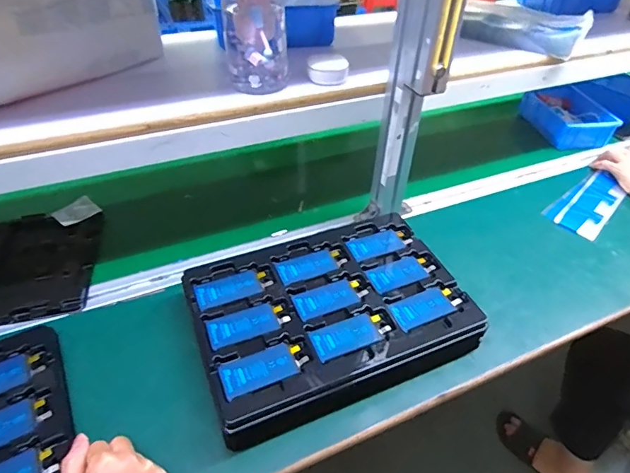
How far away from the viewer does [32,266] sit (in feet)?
2.134

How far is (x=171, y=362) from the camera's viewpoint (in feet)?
1.705

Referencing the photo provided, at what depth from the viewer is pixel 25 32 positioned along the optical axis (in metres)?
0.504

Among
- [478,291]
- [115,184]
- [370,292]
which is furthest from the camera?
[115,184]

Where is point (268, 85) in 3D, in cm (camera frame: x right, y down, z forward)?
(-6.0, -19.7, 57.5)

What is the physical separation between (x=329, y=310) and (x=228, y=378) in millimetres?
147

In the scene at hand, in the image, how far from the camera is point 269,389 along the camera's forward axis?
47.1cm

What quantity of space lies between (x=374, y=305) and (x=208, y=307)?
0.206 m

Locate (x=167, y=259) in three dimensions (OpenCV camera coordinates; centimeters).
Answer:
(-22.1, 3.5, 67.0)

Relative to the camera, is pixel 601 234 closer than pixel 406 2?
No

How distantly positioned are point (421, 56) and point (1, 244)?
0.650m

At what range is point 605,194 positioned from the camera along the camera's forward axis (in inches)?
31.43

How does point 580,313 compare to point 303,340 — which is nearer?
point 303,340

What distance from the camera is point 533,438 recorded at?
3.708 ft

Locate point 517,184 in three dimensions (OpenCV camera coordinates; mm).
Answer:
(397, -102, 842)

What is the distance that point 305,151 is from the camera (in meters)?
0.956

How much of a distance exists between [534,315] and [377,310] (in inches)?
8.97

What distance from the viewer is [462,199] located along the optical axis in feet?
2.629

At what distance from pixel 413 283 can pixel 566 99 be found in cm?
71.8

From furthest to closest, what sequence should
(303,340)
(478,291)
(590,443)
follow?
(590,443)
(478,291)
(303,340)

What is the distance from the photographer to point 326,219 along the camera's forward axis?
75.1cm

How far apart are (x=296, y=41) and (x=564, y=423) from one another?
3.378 feet

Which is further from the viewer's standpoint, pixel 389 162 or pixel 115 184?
pixel 115 184
